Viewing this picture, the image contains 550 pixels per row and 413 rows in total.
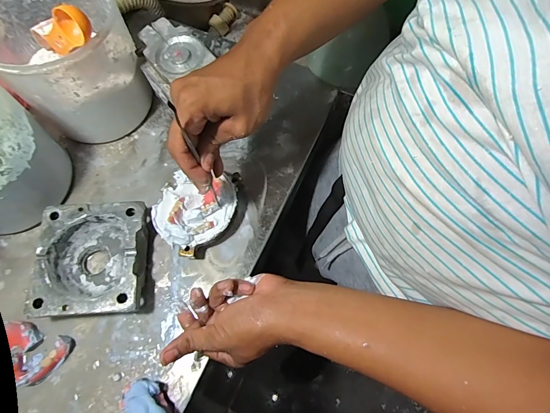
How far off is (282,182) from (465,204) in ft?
0.824

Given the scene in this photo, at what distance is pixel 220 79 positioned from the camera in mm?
293

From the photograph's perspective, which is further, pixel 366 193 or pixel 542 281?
pixel 366 193

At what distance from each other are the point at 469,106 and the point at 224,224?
0.275 m

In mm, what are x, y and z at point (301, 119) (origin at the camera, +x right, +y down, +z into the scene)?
(38, -127, 491)

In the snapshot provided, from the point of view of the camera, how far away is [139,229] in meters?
0.396

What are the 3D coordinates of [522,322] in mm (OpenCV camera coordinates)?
(189, 88, 257)

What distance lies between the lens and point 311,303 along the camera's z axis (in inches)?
12.20

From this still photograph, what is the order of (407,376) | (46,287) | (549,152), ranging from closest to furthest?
1. (549,152)
2. (407,376)
3. (46,287)

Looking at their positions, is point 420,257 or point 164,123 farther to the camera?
point 164,123

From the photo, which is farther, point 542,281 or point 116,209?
point 116,209

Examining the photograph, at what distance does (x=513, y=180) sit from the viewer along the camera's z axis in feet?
0.703

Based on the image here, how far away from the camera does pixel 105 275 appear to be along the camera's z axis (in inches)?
15.83

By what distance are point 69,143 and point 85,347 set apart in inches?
10.97

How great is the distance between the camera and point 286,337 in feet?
0.997

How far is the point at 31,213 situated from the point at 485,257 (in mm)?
472

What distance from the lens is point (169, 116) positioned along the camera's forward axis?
0.496m

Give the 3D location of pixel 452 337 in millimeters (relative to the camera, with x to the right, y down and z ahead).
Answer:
(141, 103, 268)

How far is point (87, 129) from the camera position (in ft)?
1.435

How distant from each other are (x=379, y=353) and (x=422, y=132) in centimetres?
17.8

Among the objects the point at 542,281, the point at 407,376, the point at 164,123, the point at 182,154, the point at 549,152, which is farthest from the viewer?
the point at 164,123

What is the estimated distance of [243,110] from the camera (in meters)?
0.306

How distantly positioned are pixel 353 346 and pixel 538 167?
189mm
